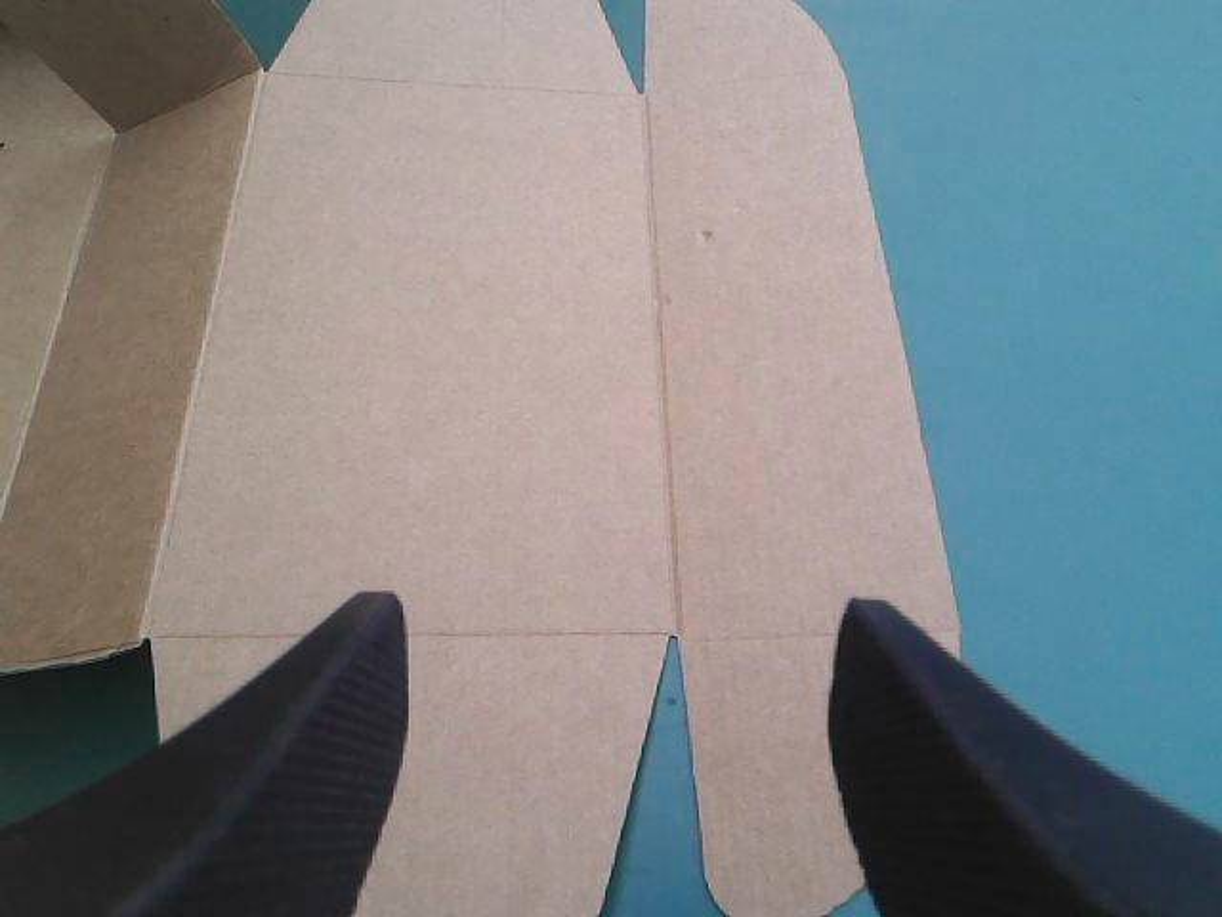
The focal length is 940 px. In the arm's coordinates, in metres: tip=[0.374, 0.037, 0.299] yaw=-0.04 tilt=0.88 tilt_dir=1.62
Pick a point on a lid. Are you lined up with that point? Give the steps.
Lid: pixel (442, 344)
Spot straight below the gripper: (671, 840)
Offset right in the picture ≈ -0.095 m
Offset up in the picture ≈ 0.190 m
Picture right, in the arm's axes = (cos(yaw), sin(yaw)) = (cos(-0.04), sin(-0.04)) = (0.999, -0.040)
Picture up, in the arm's axes = (-sin(yaw), cos(yaw)) = (0.040, 0.999)
Move = offset right × picture right + offset up × picture up = -0.095 × (0.999, -0.040) + 0.190 × (0.040, 0.999) = (-0.087, 0.194) m
Goal = tip + move = (0.374, 0.037) + (-0.087, 0.194) = (0.287, 0.231) m
Length of the move = √((-0.087)² + 0.194²) = 0.213 m
Lined up (within 0.02 m)? 0.213 ≥ 0.02, so no
